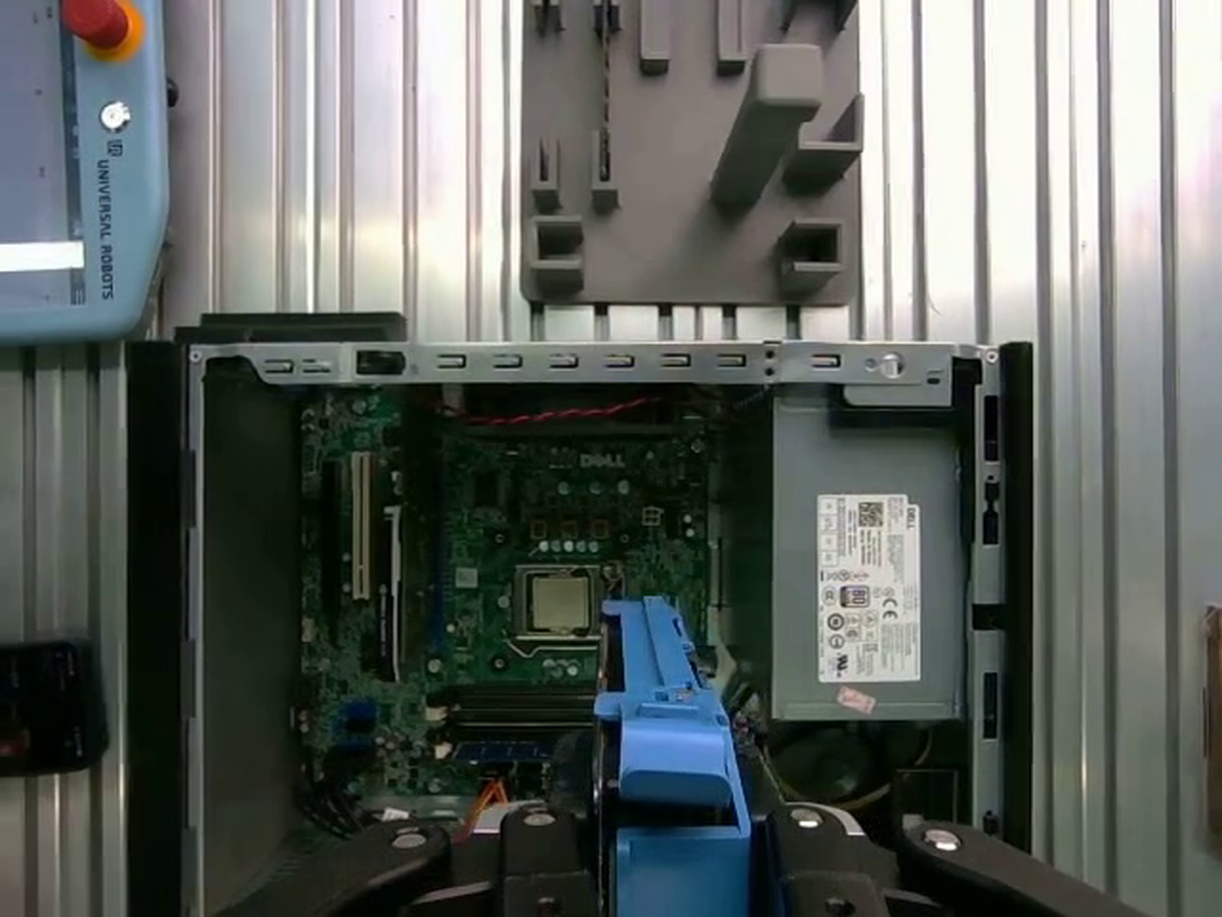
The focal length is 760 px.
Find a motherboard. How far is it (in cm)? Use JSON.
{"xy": [554, 575], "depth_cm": 44.4}
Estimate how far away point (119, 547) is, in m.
0.46
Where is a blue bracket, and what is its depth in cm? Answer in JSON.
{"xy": [663, 736], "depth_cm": 12.9}
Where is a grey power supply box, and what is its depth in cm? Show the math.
Location: (869, 575)
Edges: (848, 425), (848, 717)
Span in pixels = 717 - 425 = 292 px
True span ≈ 12.0 cm
Depth = focal length × true span / span in pixels = 760 × 12.0 / 292 = 31.2 cm
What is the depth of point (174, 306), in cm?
46.3
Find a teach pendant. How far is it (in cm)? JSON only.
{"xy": [79, 170], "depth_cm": 42.4}
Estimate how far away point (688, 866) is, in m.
0.12
